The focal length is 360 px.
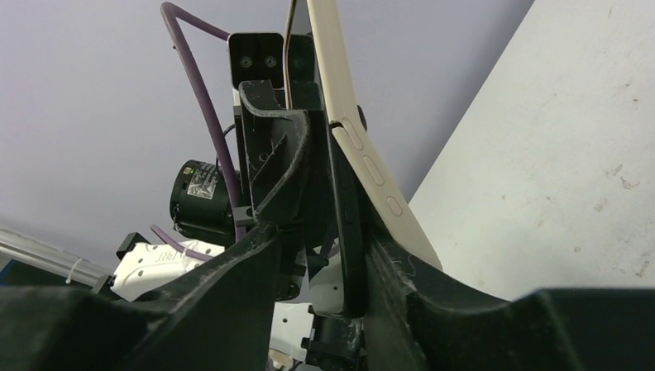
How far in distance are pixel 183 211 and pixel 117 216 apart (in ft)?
1.718

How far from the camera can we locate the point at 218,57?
2.101 feet

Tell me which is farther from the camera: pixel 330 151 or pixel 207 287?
pixel 330 151

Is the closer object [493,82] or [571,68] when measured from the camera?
[571,68]

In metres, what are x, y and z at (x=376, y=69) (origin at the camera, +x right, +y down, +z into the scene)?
(0.094, -0.221, 0.683)

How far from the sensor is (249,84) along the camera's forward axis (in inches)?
9.28

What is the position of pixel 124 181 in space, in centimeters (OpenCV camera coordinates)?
(-39.2, -0.8, 68.6)

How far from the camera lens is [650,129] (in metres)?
0.343

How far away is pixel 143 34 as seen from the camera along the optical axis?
60.2 cm

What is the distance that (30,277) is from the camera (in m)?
0.748

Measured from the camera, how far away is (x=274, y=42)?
26.4cm

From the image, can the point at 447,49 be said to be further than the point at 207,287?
Yes

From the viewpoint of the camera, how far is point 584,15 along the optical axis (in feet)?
1.633

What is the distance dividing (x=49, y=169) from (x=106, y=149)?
0.117 metres

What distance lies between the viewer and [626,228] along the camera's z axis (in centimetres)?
32.3

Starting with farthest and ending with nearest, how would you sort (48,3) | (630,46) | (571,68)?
(48,3)
(571,68)
(630,46)

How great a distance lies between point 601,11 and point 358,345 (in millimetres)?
546

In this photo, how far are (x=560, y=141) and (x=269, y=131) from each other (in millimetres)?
387

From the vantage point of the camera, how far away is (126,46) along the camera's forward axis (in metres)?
0.606

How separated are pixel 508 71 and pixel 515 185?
0.803ft

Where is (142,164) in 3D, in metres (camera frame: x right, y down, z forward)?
(-0.353, -0.040, 0.679)

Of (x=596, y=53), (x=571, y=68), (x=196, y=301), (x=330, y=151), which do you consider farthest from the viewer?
(x=571, y=68)

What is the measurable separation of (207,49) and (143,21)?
0.110 metres
